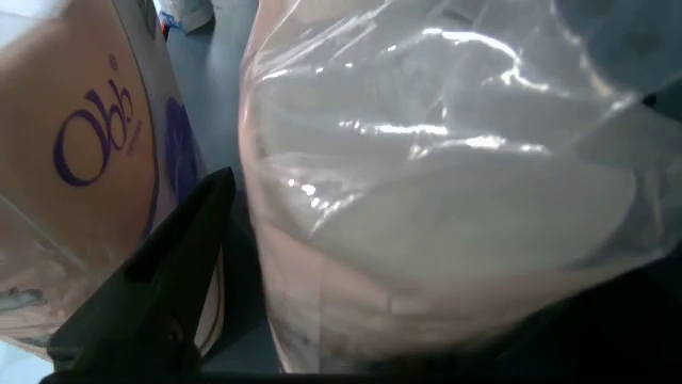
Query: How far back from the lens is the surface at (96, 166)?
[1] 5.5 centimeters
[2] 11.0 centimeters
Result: [2] 11.0 centimeters
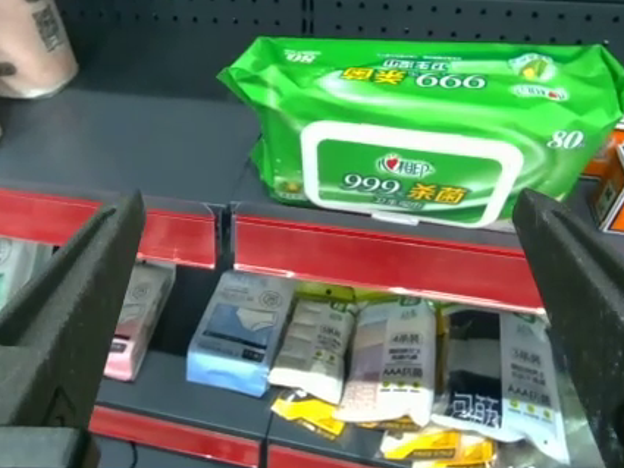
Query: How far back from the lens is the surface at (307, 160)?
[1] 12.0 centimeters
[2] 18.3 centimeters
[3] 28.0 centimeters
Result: [3] 28.0 centimeters
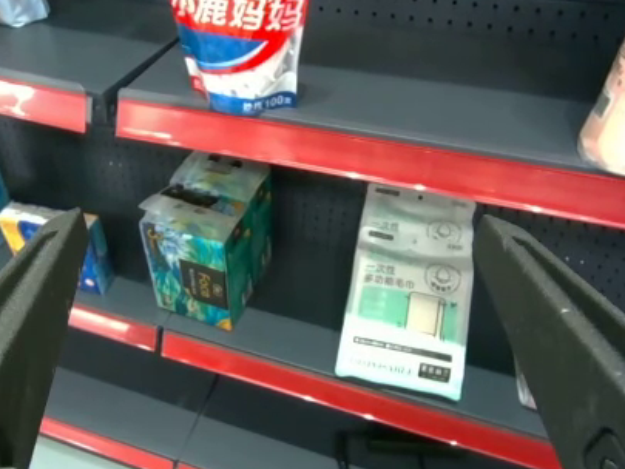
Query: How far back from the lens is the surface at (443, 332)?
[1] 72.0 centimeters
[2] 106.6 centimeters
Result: [1] 72.0 centimeters
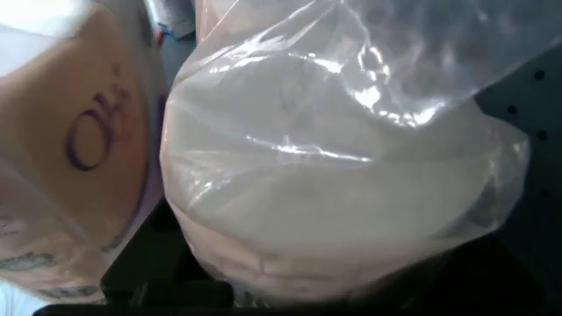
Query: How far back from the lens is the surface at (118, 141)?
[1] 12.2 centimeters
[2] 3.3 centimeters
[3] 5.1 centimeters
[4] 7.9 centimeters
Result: [1] 12.2 centimeters
